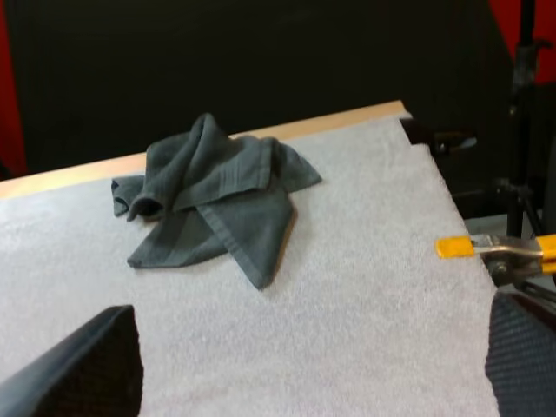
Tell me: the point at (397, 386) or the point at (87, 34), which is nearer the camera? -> point at (397, 386)
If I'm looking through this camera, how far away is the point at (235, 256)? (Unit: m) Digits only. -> 0.58
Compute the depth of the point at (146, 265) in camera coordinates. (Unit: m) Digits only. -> 0.61
